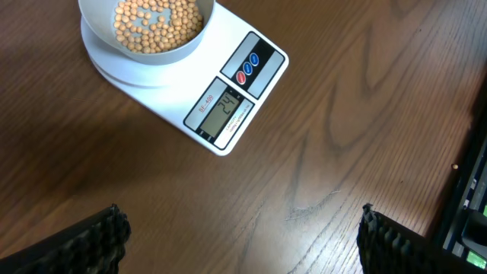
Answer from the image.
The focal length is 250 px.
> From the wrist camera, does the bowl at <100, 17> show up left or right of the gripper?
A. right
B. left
B. left
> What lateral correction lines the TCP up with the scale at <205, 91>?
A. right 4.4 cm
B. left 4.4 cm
B. left 4.4 cm
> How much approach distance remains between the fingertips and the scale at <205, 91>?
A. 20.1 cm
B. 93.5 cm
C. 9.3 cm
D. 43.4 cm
A. 20.1 cm
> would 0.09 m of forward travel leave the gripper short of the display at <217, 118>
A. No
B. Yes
B. Yes
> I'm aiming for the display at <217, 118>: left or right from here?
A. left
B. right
A. left
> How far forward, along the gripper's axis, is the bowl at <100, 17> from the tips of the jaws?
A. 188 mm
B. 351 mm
A. 188 mm
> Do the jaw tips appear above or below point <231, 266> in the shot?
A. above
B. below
A. above
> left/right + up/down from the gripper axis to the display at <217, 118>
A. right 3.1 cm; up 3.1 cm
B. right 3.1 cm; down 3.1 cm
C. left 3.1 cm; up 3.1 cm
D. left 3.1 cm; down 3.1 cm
D. left 3.1 cm; down 3.1 cm
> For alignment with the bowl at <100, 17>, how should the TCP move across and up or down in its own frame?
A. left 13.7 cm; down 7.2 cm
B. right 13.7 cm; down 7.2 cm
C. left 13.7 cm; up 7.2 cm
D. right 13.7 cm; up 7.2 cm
C. left 13.7 cm; up 7.2 cm
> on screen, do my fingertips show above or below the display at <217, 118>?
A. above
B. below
B. below
